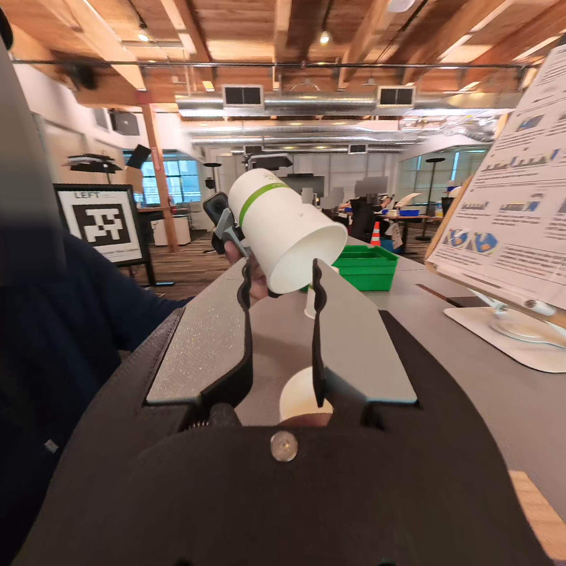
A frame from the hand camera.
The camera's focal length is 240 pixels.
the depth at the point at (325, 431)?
5.2 cm
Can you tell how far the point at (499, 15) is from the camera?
333.2 cm
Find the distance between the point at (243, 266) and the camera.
12.3 cm
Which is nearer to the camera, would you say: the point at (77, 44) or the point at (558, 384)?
the point at (558, 384)
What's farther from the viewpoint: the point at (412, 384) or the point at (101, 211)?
the point at (101, 211)
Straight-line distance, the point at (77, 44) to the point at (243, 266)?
601.2 cm
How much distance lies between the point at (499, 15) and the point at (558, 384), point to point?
558.3 cm
